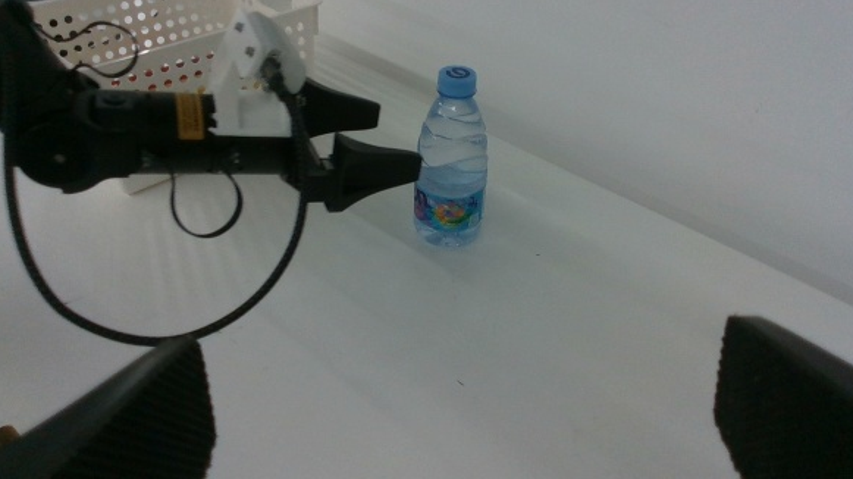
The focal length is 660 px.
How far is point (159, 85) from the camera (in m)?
0.631
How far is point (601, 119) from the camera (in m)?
0.731
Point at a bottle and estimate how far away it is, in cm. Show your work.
Position in the image: (451, 143)
Opposite edges: (446, 246), (459, 66)
Apparent size = sqrt((459 - 446)**2 + (246 - 66)**2) = 180 px
Physical size ~ 16.6 cm
Distance from the camera = focal length * physical size / apparent size = 660 * 16.6 / 180 = 60.9 cm
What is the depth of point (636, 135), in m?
0.711
